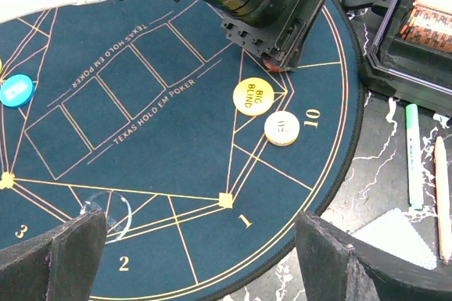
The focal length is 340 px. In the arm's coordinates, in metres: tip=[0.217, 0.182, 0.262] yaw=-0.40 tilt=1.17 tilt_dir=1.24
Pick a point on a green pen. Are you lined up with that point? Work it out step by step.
Green pen: pixel (416, 198)
Spot straight below the gripper: (241, 255)
Offset right in the picture ≈ 0.194 m
Offset up in the picture ≈ 0.057 m
Picture right, in the arm's axes = (cos(yaw), sin(yaw)) = (cos(-0.40), sin(-0.40)) = (0.921, -0.389)
Picture up, in the arm's axes = (-sin(yaw), cos(yaw)) = (0.389, 0.921)
Move = offset right × picture right + offset up × picture up = 0.194 × (0.921, -0.389) + 0.057 × (0.389, 0.921) = (0.201, -0.023) m
New position = tip + move = (0.217, 0.182) + (0.201, -0.023) = (0.418, 0.159) m
Distance to move = √(0.201² + (-0.023)²) = 0.202 m
Lined up (within 0.02 m)? 0.202 ≥ 0.02, so no
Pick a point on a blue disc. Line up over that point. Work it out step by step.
Blue disc: pixel (16, 92)
Spot straight below the gripper: (241, 255)
Offset right in the picture ≈ -0.305 m
Offset up in the picture ≈ 0.226 m
Picture right, in the arm's axes = (cos(yaw), sin(yaw)) = (cos(-0.40), sin(-0.40)) = (0.921, -0.389)
Picture up, in the arm's axes = (-sin(yaw), cos(yaw)) = (0.389, 0.921)
Move = offset right × picture right + offset up × picture up = -0.305 × (0.921, -0.389) + 0.226 × (0.389, 0.921) = (-0.193, 0.327) m
New position = tip + move = (0.217, 0.182) + (-0.193, 0.327) = (0.024, 0.509) m
Distance to move = √((-0.193)² + 0.327²) = 0.380 m
Lined up to begin with (within 0.02 m)? 0.380 ≥ 0.02, so no
